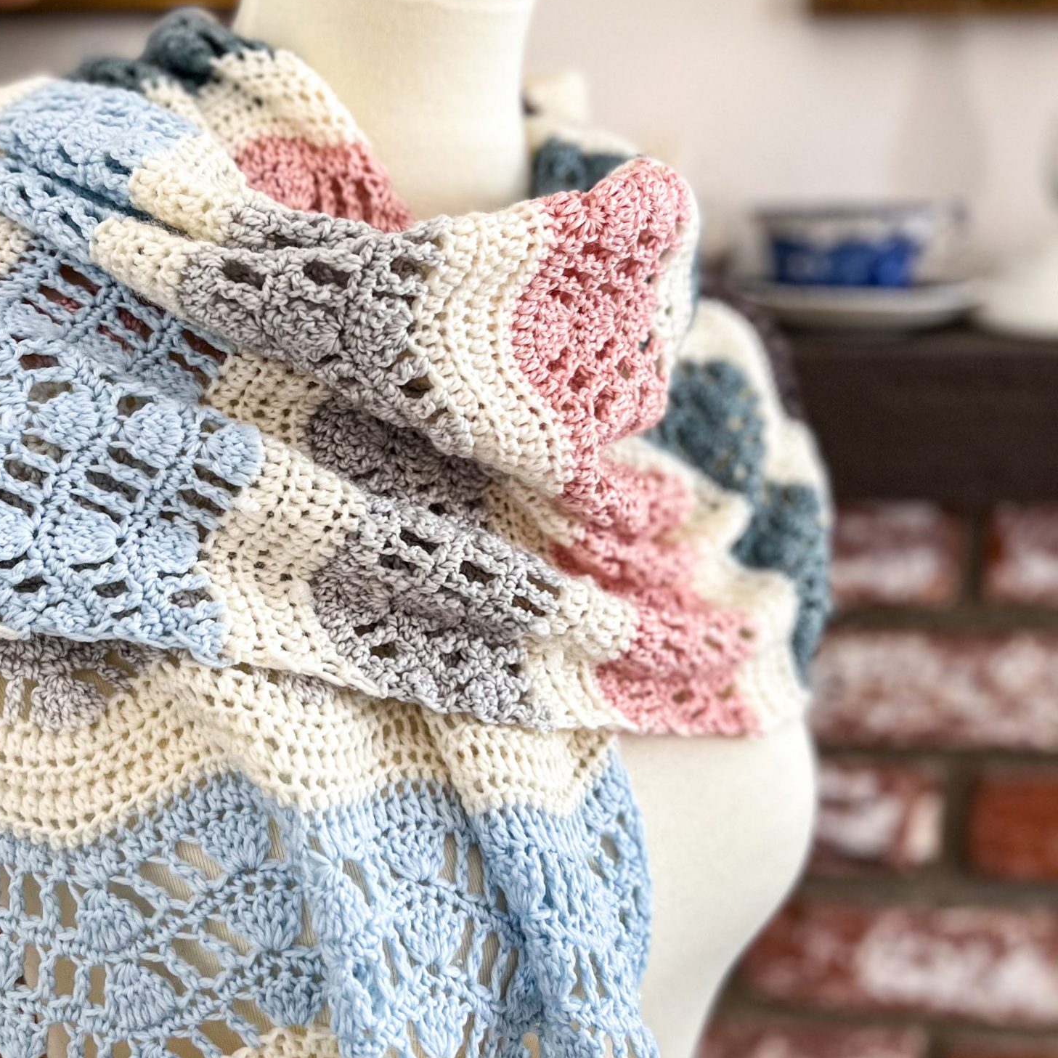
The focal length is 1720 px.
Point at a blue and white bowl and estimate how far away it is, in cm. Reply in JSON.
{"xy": [856, 243], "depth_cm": 103.0}
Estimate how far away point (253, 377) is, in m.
0.709
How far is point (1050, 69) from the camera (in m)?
1.121
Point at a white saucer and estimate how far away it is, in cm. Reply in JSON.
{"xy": [863, 305], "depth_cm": 102.4}
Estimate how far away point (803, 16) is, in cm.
112.9
